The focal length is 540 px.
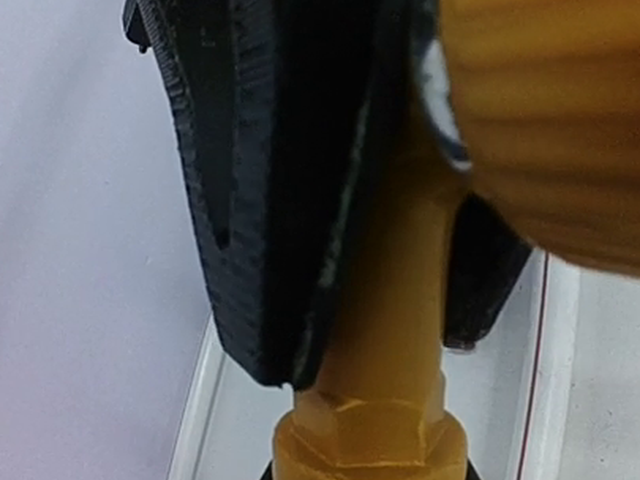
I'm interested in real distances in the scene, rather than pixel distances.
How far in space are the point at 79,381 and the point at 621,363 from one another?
535 millimetres

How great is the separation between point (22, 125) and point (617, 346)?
22.71 inches

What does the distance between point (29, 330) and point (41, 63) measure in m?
0.29

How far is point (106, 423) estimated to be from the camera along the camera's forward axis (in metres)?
0.57

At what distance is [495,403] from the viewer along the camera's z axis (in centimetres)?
28.7

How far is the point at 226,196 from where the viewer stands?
0.06 metres

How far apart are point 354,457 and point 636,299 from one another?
232 mm

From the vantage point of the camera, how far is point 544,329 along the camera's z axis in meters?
0.28

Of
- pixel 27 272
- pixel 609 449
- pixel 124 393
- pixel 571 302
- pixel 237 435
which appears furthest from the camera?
pixel 124 393

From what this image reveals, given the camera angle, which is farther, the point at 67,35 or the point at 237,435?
the point at 67,35

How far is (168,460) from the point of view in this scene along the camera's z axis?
609 mm

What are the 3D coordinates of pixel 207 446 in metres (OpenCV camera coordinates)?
(-0.118, 0.214, 0.526)

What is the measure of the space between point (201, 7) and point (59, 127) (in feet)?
1.83

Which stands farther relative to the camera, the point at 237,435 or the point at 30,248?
the point at 30,248

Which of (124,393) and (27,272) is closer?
(27,272)

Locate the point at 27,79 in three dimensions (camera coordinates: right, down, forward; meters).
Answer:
(-0.328, -0.166, 0.520)

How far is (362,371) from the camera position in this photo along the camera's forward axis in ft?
0.20

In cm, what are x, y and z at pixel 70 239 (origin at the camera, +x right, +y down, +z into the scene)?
(-27.5, 0.5, 55.3)

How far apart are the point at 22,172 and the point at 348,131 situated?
58.0 centimetres

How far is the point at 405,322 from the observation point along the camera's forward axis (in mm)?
59

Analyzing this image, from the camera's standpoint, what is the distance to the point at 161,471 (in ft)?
1.98

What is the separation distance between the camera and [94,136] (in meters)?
0.57

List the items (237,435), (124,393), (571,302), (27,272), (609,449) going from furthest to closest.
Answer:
(124,393)
(27,272)
(237,435)
(571,302)
(609,449)
